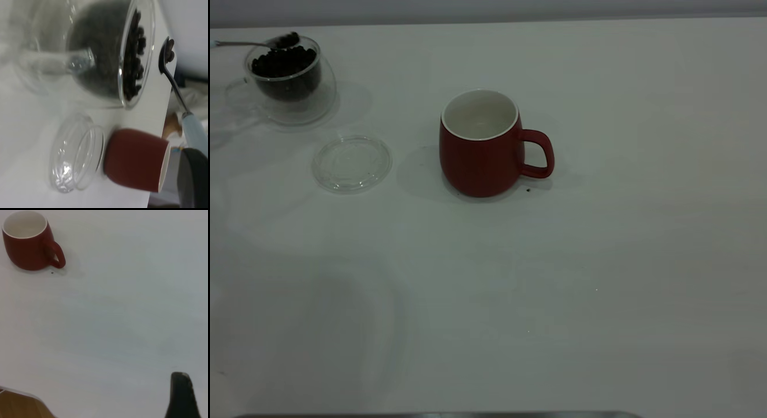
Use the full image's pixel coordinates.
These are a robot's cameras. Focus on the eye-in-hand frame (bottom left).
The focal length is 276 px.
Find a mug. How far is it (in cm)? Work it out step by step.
Location: (30, 243)
Edges: (7, 255), (52, 233)
Size in the image = √((52 - 7)² + (255 - 233)²) = 50 px
Real size ≈ 9.5 cm
Distance from the camera = focal length × real size / size in the image = 276 × 9.5 / 50 = 52.4 cm
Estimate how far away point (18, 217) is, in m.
0.538
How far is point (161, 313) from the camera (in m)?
0.544
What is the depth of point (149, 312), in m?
0.543
